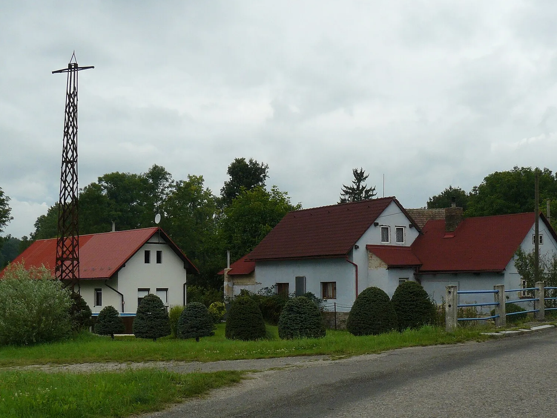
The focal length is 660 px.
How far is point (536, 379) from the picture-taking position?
32.7 ft

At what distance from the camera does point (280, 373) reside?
11908 millimetres

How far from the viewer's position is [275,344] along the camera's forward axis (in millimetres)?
17633

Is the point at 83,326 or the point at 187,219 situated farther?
the point at 187,219

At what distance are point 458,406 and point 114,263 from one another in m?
35.8

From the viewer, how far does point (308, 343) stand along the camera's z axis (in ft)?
55.8

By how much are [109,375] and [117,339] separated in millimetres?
16083

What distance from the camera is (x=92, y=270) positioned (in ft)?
140

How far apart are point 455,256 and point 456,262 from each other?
70 centimetres

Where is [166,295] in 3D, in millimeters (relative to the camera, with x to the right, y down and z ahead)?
(-7576, 5895, 44523)

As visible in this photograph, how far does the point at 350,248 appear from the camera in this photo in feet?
124

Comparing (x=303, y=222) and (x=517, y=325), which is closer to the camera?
(x=517, y=325)

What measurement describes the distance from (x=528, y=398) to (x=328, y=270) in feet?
101

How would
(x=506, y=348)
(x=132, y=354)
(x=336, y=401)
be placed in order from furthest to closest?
(x=132, y=354), (x=506, y=348), (x=336, y=401)

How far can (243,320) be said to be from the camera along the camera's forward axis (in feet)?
75.4

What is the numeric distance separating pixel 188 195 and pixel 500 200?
3621 centimetres

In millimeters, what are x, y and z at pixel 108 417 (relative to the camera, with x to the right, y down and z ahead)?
(-2153, 2641, 8279)

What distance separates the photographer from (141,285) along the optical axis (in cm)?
4305

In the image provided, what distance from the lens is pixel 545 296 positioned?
26265 mm

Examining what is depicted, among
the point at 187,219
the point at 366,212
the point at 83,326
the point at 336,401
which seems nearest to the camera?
the point at 336,401

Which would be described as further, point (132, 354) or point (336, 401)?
point (132, 354)

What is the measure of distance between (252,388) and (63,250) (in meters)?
22.1

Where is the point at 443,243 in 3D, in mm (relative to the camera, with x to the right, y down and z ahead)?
(10194, 2158, 40264)
